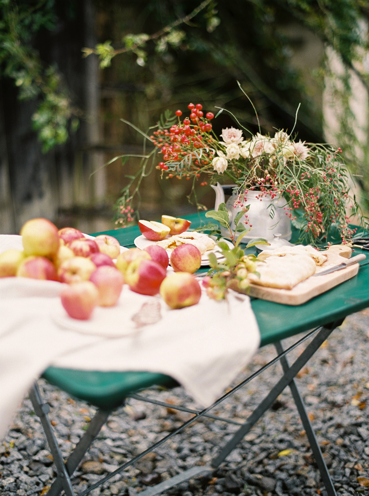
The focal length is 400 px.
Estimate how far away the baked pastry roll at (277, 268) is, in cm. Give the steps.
Edges: (256, 270), (314, 272)
Physical size ≈ 15.7 cm
Apparent size = √((314 − 256)² + (272 − 270)²) = 58 px
Distance from the camera = focal length × physical size / apparent size = 400 × 15.7 / 58 = 108.3 cm
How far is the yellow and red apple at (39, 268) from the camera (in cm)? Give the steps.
Edges: (16, 271), (57, 275)
Physical size ≈ 9.4 cm
Apparent size = √((57 − 16)² + (275 − 271)²) = 41 px
Distance from the camera = focal length × physical size / apparent size = 400 × 9.4 / 41 = 91.7 cm
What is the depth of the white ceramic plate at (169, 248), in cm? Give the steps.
Edges: (134, 239), (232, 247)
Physical size ≈ 33.8 cm
Apparent size = √((232 − 134)² + (247 − 239)²) = 98 px
Distance from the camera = focal length × physical size / apparent size = 400 × 33.8 / 98 = 138.0 cm
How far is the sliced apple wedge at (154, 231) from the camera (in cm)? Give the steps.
Edges: (138, 223), (170, 231)
Physical size ≈ 11.6 cm
Apparent size = √((170 − 138)² + (231 − 223)²) = 33 px
Distance from the camera = focal length × physical size / apparent size = 400 × 11.6 / 33 = 140.6 cm
